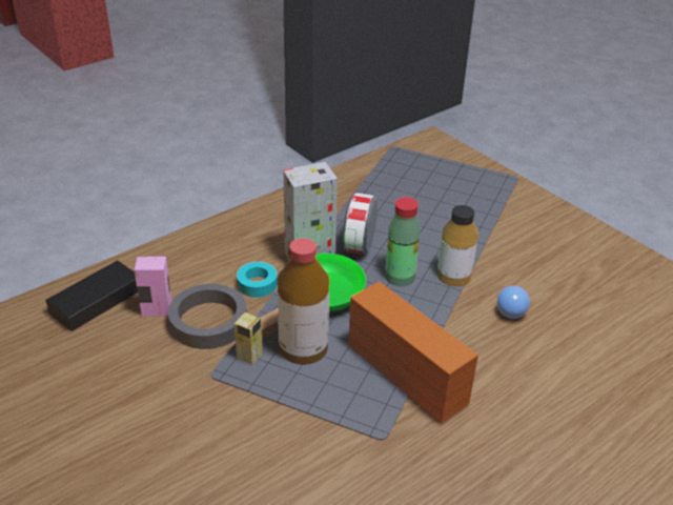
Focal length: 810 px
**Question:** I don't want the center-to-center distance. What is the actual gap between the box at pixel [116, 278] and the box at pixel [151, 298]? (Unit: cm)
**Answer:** 2.3cm

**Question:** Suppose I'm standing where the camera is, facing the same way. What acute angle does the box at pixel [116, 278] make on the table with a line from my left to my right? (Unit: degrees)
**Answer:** 49°

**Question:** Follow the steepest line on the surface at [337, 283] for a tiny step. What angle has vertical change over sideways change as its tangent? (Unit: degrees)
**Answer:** 0°

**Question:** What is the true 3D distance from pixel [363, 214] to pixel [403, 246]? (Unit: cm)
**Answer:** 8.2cm

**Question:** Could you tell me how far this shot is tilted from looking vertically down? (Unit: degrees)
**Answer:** 52°

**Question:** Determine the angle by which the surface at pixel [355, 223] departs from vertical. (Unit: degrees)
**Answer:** 35°

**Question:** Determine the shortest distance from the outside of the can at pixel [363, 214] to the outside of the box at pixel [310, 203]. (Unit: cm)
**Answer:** 1.0cm

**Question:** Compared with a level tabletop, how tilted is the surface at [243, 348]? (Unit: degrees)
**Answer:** 90°

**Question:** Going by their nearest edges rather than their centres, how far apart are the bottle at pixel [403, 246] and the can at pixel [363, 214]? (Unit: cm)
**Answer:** 3.3cm

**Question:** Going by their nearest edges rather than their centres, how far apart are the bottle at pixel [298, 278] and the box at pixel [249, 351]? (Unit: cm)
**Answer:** 2.2cm

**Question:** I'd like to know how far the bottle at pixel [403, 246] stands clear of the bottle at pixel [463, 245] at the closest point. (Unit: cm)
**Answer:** 3.1cm

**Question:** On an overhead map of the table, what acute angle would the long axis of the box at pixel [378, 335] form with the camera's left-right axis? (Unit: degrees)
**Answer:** 50°

